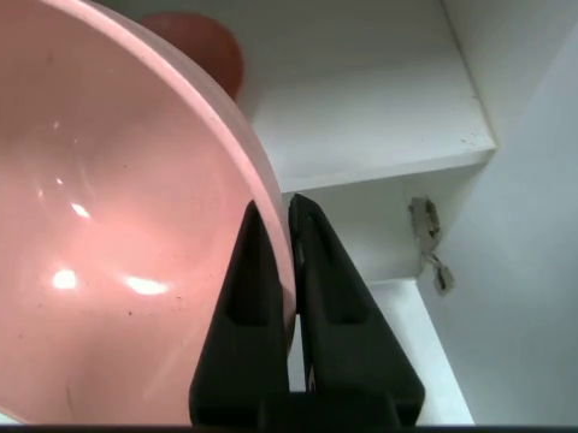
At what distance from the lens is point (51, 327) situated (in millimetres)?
150

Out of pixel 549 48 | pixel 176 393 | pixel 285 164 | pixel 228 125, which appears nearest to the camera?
pixel 228 125

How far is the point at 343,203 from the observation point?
526 millimetres

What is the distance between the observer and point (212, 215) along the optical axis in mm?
142

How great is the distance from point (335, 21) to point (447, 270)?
0.25 meters

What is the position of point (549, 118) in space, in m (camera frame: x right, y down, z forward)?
(0.124, -0.047, 0.198)

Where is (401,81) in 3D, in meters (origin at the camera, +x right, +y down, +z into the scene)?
(0.073, -0.089, 0.263)

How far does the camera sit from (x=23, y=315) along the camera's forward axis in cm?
14.7

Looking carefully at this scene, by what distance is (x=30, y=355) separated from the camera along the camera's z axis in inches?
5.69

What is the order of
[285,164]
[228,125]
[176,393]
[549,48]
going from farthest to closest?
[285,164] → [549,48] → [176,393] → [228,125]

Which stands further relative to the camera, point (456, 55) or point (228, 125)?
point (456, 55)

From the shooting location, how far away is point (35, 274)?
0.15m

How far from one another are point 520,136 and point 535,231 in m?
0.06

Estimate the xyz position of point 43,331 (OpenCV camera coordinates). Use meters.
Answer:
(-0.099, 0.046, 0.149)

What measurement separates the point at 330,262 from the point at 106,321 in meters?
0.11

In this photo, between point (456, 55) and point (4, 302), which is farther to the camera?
point (456, 55)

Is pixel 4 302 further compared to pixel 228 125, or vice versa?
pixel 4 302

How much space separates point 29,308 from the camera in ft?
0.49

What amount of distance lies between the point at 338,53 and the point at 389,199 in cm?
27.0

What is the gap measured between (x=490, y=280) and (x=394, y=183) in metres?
0.23

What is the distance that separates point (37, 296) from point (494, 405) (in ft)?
1.29

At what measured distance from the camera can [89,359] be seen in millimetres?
149

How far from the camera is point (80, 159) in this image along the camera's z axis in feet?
0.48
